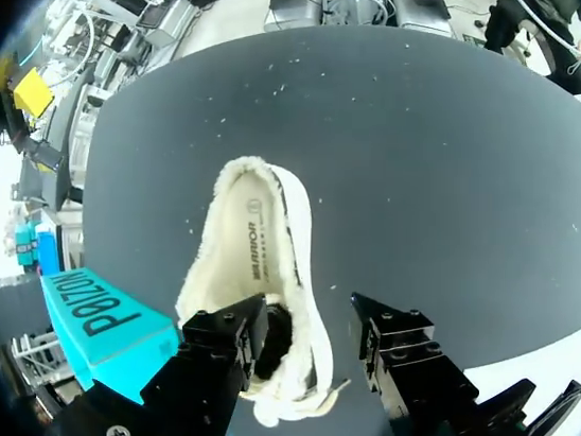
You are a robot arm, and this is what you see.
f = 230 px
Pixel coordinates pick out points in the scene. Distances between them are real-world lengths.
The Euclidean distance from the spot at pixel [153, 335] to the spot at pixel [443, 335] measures 34 cm.
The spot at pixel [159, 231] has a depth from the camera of 27 cm.
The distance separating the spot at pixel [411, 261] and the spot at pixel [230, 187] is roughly 17 cm.
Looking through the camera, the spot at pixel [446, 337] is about 16 cm away.
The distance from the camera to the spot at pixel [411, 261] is 17 cm.
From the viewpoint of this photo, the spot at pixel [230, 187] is 18 cm away.
